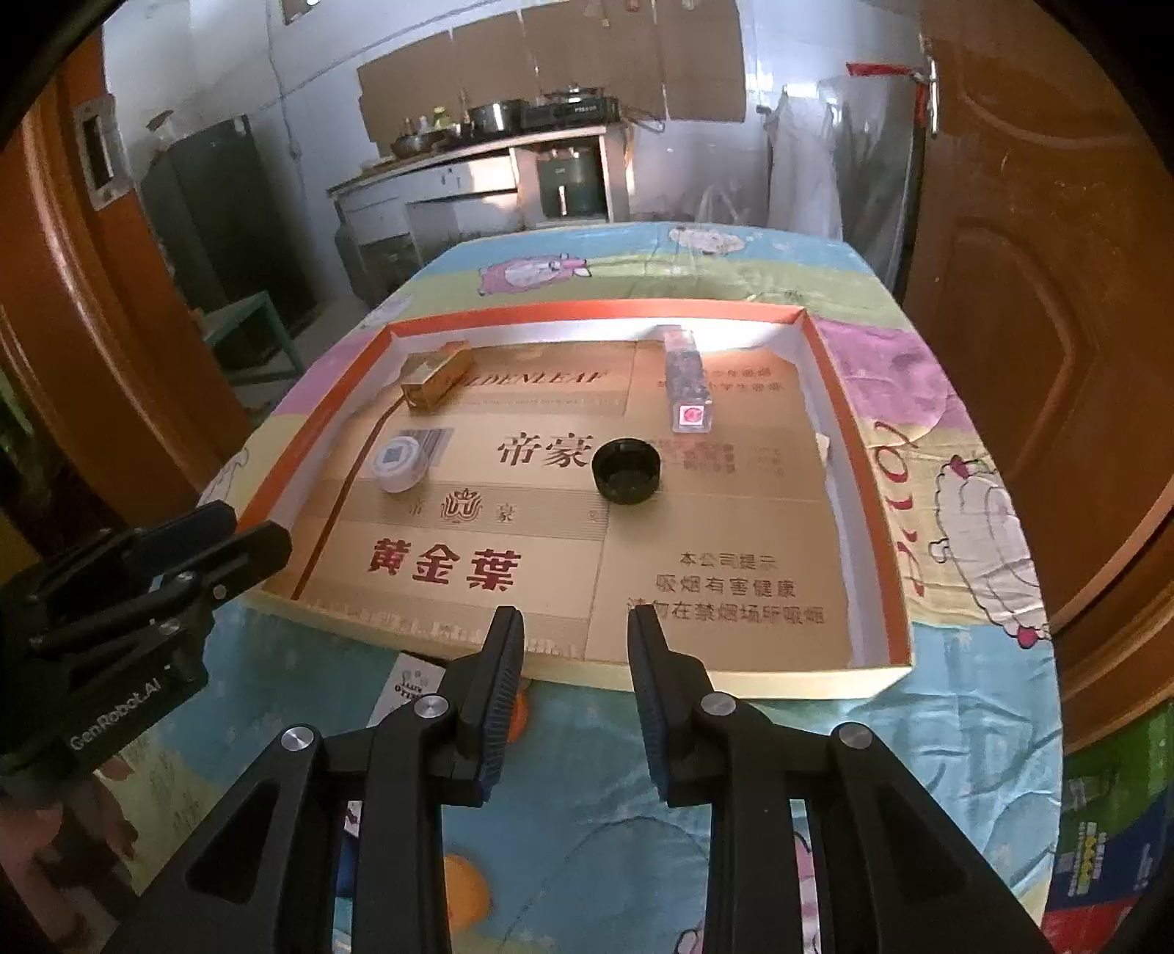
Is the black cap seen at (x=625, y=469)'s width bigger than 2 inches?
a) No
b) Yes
a) No
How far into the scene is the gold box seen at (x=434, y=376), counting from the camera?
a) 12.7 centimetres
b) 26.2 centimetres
b) 26.2 centimetres
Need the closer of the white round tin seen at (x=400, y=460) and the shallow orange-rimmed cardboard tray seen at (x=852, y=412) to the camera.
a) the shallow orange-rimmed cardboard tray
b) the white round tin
a) the shallow orange-rimmed cardboard tray
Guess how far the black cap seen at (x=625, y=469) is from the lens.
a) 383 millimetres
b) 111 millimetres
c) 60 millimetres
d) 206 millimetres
d) 206 millimetres
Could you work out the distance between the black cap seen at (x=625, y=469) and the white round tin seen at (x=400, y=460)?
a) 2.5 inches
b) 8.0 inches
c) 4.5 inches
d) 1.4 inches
c) 4.5 inches
